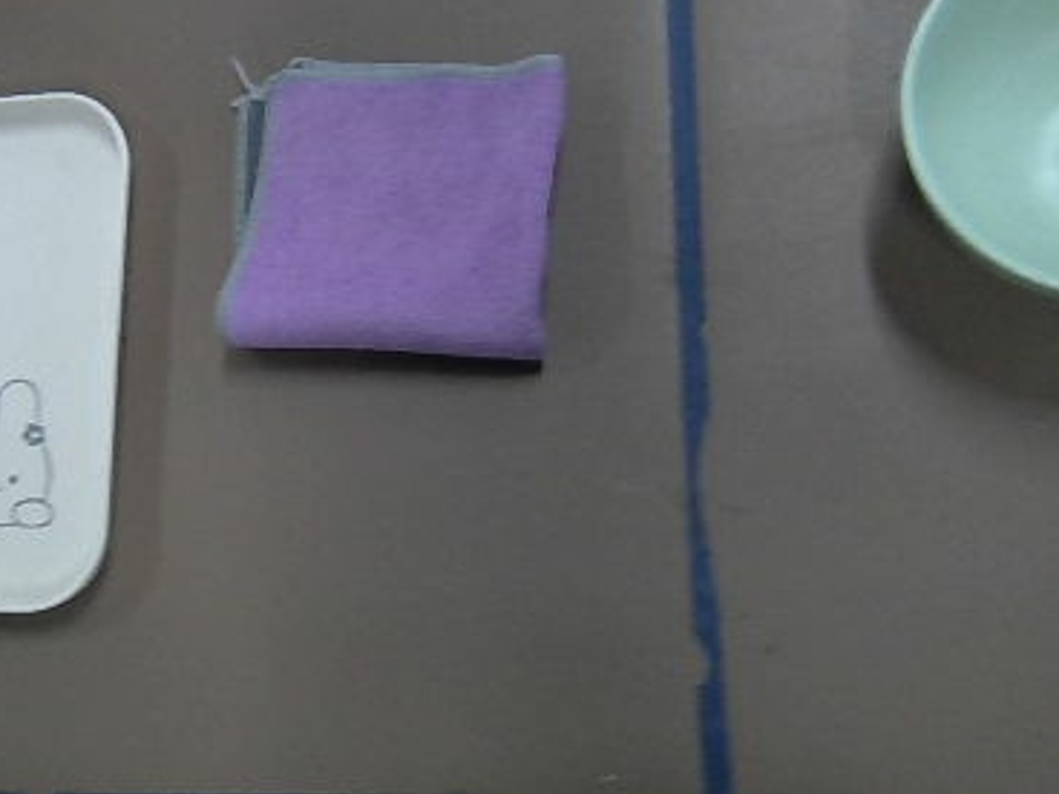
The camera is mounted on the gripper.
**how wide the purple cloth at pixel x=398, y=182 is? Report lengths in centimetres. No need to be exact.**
12

